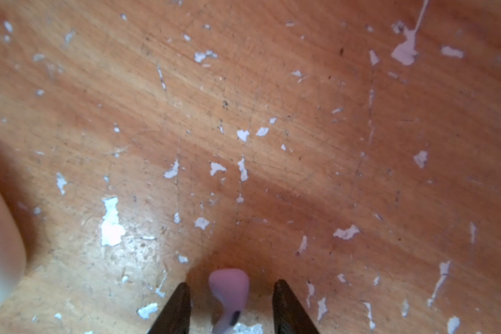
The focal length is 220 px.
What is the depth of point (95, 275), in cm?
9.5
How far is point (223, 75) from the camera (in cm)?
8.9
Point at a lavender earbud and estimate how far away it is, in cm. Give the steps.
Pixel: (229, 295)
Edge pixels: (227, 268), (231, 328)
Apparent span = √((231 − 227)² + (328 − 268)²) = 60 px
Real span ≈ 2.7 cm
Distance = focal length × real span ÷ apparent span = 220 × 2.7 ÷ 60 = 9.9 cm
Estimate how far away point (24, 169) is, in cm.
8.8
